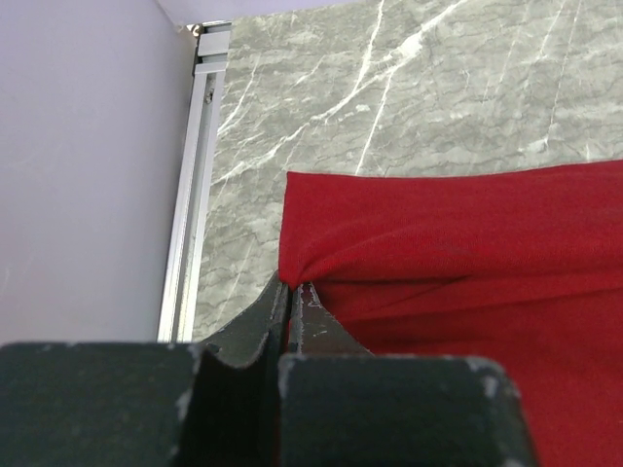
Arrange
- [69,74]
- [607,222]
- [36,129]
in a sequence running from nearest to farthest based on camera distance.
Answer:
[607,222] < [36,129] < [69,74]

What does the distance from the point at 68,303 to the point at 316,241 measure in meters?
0.153

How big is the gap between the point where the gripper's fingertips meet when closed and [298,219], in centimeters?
3.2

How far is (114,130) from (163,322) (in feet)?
0.437

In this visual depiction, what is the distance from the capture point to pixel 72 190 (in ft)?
0.708

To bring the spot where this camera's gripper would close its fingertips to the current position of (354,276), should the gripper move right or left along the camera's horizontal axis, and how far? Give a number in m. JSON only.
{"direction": "right", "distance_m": 0.024}

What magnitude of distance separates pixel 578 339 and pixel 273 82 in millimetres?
237

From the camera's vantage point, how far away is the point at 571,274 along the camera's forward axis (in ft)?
0.556

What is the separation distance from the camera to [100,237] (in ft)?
0.773

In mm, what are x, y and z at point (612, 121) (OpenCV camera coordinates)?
(170, -65, 212)

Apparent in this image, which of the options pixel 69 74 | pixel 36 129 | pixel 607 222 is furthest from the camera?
pixel 69 74

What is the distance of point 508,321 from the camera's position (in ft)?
0.581

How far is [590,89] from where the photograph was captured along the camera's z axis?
0.219 metres

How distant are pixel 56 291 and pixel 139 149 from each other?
0.376 ft

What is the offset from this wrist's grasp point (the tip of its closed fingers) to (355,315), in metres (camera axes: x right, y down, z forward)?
(0.026, 0.018, 0.022)

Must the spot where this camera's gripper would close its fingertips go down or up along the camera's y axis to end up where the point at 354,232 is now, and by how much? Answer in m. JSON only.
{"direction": "up", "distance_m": 0.019}

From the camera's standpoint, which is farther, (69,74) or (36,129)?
(69,74)

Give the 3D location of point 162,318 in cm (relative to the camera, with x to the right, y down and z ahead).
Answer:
(-10.4, 5.8, 26.7)

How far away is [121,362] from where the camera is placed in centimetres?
3.3

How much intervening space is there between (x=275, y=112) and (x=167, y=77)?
0.110m

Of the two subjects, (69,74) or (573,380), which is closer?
(573,380)

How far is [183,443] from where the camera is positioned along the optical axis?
0.111ft

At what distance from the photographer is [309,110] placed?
256 millimetres

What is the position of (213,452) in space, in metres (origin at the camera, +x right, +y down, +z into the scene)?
(-0.011, 0.026, 0.044)

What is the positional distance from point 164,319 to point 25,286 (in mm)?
93

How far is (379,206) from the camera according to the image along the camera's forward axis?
6.80 inches

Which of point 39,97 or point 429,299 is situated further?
point 39,97
